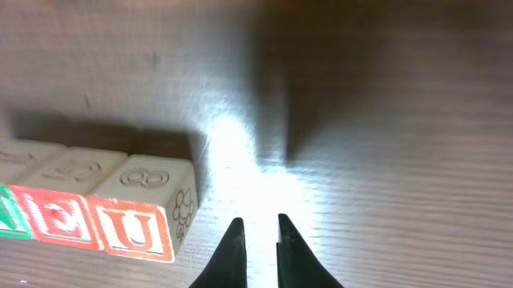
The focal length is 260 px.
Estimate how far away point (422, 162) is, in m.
0.099
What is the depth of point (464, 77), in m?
0.083
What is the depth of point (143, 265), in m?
0.155
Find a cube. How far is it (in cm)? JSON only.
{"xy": [143, 201], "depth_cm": 8.9}
